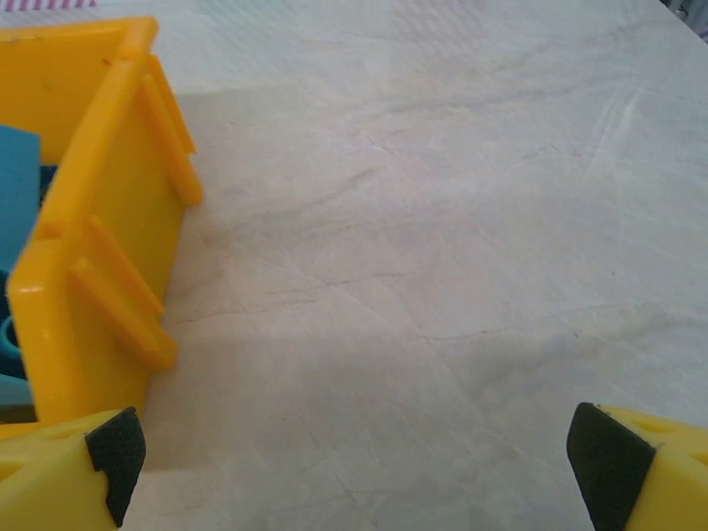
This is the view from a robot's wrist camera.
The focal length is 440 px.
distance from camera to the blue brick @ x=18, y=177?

6.5 in.

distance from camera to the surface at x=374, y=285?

7.4 in.

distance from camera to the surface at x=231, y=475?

5.7 in.

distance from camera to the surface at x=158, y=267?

7.2 in.

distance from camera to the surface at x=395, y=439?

5.9 in.

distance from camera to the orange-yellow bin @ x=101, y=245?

4.9 in.

